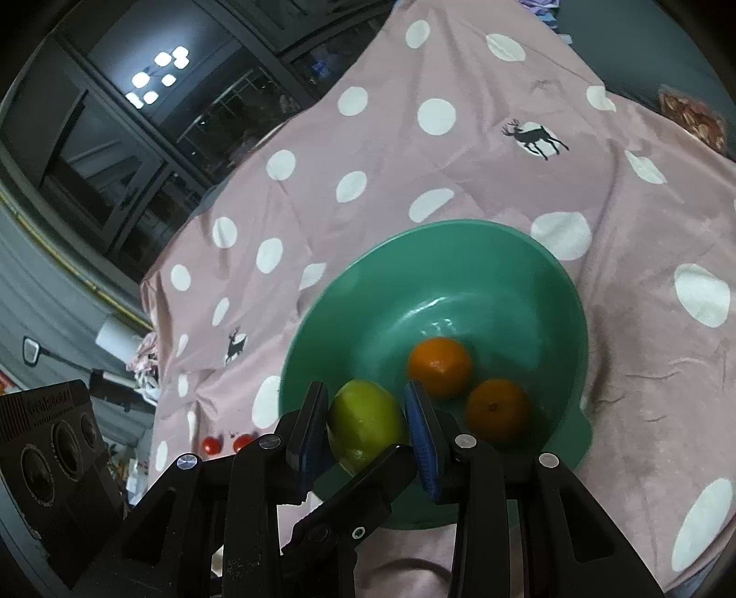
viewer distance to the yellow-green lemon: 10.4 cm
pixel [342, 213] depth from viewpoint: 45.4 cm
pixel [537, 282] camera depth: 15.7 cm
